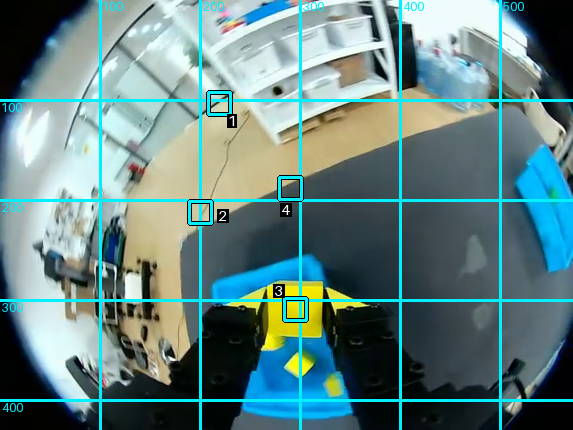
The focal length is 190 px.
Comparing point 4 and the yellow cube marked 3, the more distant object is point 4.
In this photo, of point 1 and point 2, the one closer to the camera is point 2.
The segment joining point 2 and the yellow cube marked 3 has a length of 168.4 centimeters.
